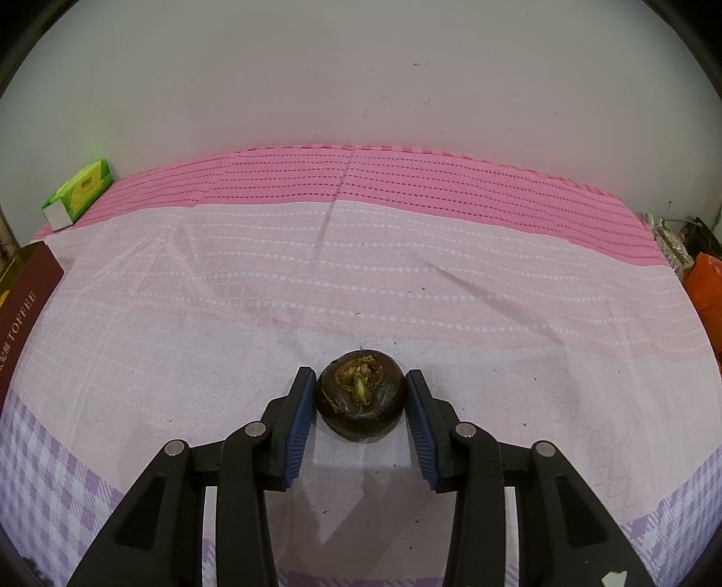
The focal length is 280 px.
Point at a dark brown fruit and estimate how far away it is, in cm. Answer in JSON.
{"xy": [359, 390], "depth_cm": 10.2}
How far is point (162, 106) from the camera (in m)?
0.248
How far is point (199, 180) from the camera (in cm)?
26.7
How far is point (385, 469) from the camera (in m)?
0.100
